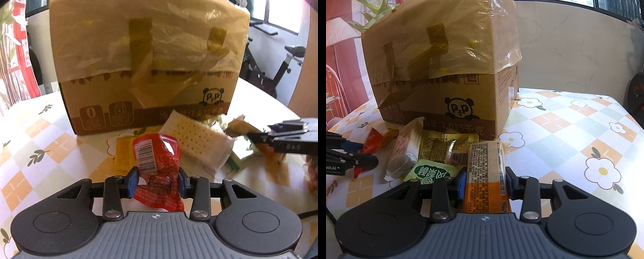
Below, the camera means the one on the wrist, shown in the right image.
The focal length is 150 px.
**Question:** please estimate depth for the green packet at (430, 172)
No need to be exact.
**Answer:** 15 centimetres

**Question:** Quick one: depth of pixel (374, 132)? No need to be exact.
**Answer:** 20 centimetres

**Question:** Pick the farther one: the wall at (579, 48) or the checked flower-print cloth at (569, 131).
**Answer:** the wall

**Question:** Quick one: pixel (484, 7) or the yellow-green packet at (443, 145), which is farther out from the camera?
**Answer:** the yellow-green packet at (443, 145)

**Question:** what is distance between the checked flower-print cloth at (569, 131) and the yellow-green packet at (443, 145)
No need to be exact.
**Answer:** 20 centimetres

